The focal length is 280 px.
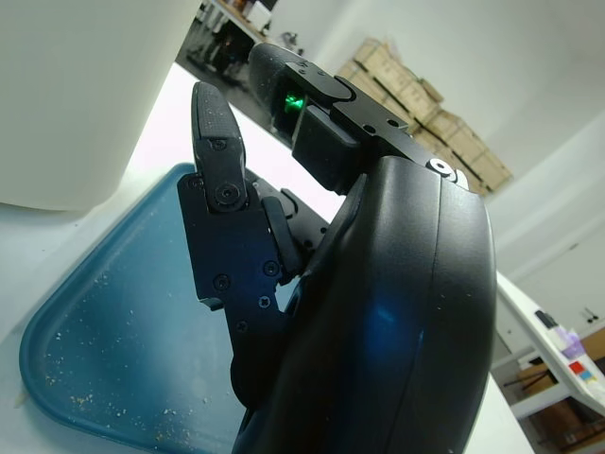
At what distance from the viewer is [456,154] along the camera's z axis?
10.041 ft

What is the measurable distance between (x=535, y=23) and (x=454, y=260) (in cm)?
417.8

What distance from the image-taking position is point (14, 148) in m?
0.132

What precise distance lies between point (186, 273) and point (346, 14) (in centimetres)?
396.9

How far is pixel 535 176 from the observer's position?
10.053 ft

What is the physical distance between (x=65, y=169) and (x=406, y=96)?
11.825 ft

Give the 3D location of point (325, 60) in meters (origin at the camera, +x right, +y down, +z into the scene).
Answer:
(0.412, -1.984, 3.475)

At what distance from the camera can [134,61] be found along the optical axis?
0.130m

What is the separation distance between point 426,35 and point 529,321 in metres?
3.141

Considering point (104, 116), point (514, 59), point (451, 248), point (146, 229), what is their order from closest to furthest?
point (451, 248)
point (104, 116)
point (146, 229)
point (514, 59)

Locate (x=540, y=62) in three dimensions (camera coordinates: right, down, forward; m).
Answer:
(2.595, -1.663, 2.889)

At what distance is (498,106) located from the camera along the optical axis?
3.103m

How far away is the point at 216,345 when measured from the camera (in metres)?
0.180

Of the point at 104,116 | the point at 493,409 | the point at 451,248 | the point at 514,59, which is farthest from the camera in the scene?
the point at 514,59

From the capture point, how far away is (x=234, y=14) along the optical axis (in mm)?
3035

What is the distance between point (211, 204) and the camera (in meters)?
0.076

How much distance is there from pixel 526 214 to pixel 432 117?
1.511 m

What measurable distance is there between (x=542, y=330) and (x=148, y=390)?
5.032 ft

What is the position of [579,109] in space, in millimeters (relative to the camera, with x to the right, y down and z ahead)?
(2957, -1161, 2828)

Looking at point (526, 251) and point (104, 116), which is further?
point (526, 251)

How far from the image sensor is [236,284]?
73mm

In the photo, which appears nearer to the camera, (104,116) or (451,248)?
(451,248)

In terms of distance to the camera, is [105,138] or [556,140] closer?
[105,138]
